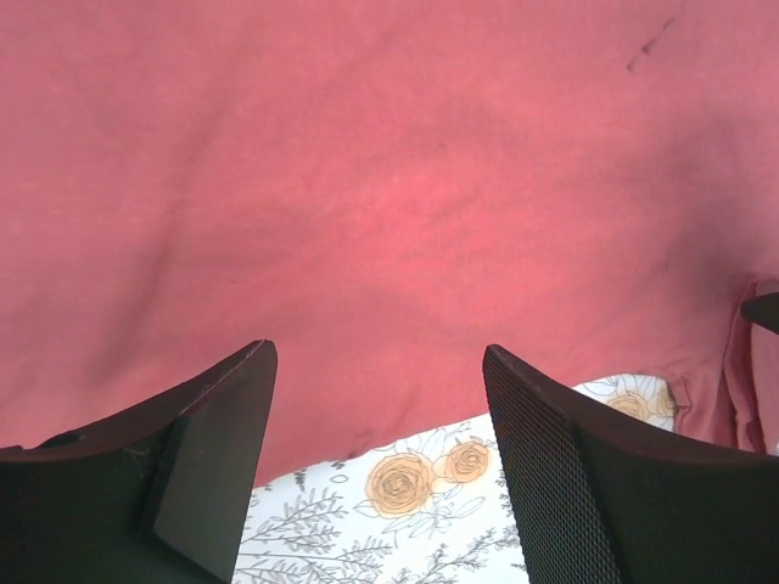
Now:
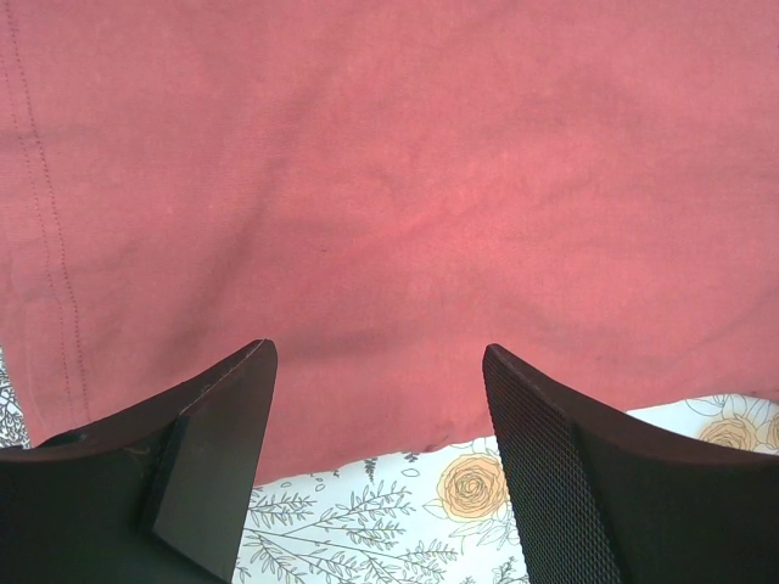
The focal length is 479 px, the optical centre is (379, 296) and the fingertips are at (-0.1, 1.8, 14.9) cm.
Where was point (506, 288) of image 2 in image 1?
[407, 302]
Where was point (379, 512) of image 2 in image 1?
[313, 519]
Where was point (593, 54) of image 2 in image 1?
[465, 83]
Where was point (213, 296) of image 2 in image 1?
[131, 326]
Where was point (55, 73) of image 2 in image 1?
out of view
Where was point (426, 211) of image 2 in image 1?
[326, 236]
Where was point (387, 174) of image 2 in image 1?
[286, 205]
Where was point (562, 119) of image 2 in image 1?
[445, 144]
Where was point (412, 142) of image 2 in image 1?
[306, 175]
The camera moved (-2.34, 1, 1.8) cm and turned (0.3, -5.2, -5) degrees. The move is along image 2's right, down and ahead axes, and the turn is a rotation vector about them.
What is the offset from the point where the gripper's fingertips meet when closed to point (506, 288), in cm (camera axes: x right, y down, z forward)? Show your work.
Match in image 1: (407, 302)
Lens distortion: small
With the camera's turn undone = (407, 302) rotated by (-0.3, 5.2, 5) degrees = (450, 309)
Parallax in x = 450 − 506 = -56 px
Pixels from centre = 450 − 379 = 71 px
Depth = (focal length × move right − pixels from centre × move ahead) ÷ parallax = (479 × (-2.34) − 71 × 1.8) ÷ (-56) = (-1120.86 − 127.8) ÷ (-56) = -1248.66 ÷ (-56) = 22.3 cm
Right of the camera = (x − centre x) × depth ÷ focal length = (506 − 379) × 22.3 ÷ 479 = 5.9 cm
Down from the camera = (y − centre y) × depth ÷ focal length = (288 − 296) × 22.3 ÷ 479 = -0.4 cm
From the fingertips = (right, down, depth) − fingertips = (5.9, -0.4, 22.3) − (-0.1, 1.8, 14.9) = (6.0, -2.2, 7.4) cm
Between the fingers? no
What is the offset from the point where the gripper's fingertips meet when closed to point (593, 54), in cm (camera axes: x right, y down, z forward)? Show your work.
Match in image 1: (465, 83)
Lens distortion: small
With the camera's turn undone = (465, 83) rotated by (-0.3, 5.2, 5) degrees = (529, 92)
Parallax in x = 529 − 593 = -64 px
Pixels from centre = 529 − 379 = 150 px
Depth = (focal length × move right − pixels from centre × move ahead) ÷ parallax = (479 × (-2.34) − 150 × 1.8) ÷ (-64) = (-1120.86 − 270) ÷ (-64) = -1390.86 ÷ (-64) = 21.7 cm
Right of the camera ≈ 9.8 cm
Down from the camera ≈ -11.1 cm
From the fingertips = (right, down, depth) − fingertips = (9.8, -11.1, 21.7) − (-0.1, 1.8, 14.9) = (9.9, -12.9, 6.8) cm
Between the fingers? no
